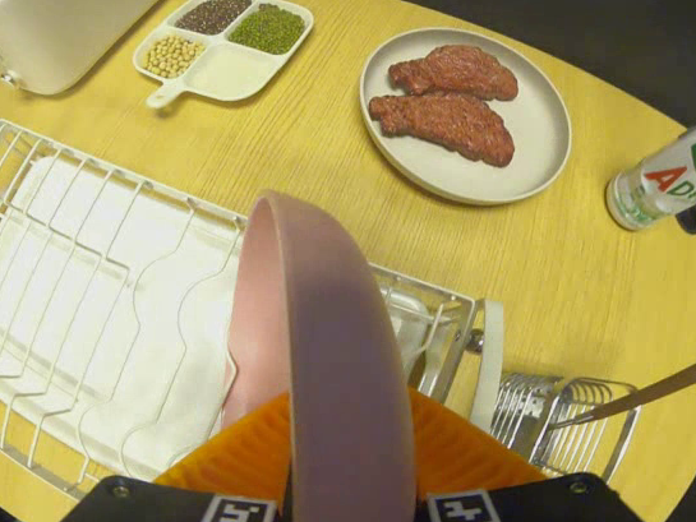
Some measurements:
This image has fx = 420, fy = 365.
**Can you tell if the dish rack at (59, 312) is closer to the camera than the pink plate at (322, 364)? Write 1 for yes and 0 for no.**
0

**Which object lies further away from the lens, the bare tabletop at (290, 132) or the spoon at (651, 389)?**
The bare tabletop.

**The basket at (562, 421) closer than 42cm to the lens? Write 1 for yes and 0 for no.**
1

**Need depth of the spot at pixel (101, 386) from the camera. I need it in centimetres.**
27.0cm.

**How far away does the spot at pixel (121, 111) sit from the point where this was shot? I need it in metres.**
0.339m.

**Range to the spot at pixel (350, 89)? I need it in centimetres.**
36.1cm.

